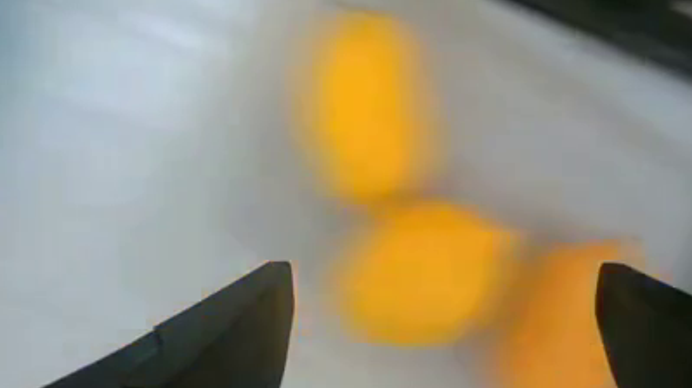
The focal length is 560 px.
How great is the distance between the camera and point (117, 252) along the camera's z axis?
0.244 meters

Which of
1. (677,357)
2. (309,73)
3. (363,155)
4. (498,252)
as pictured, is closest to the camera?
(677,357)

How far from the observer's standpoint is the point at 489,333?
0.238 m

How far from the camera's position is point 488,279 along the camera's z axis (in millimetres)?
209

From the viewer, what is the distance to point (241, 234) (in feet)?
0.791

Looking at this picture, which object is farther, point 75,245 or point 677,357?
point 75,245

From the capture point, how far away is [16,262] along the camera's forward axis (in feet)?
0.806

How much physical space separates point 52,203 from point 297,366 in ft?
0.401

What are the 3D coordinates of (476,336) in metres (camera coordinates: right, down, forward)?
(0.056, 0.062, 0.239)

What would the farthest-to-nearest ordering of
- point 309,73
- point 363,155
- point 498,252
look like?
point 309,73 → point 498,252 → point 363,155

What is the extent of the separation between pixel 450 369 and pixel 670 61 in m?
0.159

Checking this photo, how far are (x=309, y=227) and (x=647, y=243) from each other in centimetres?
14.4

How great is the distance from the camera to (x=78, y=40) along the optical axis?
232 millimetres

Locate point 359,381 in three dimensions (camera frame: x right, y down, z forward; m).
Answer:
(0.007, 0.082, 0.248)

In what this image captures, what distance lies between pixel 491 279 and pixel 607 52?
10.5 centimetres

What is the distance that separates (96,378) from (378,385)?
199 mm

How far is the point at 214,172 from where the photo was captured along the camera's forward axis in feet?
0.781

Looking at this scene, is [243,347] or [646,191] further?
[646,191]

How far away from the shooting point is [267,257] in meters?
0.241

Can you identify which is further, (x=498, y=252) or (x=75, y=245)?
(x=75, y=245)

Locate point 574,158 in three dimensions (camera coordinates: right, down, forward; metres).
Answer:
(0.095, -0.015, 0.226)

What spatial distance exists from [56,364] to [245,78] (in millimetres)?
146

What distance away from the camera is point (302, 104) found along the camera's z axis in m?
0.232
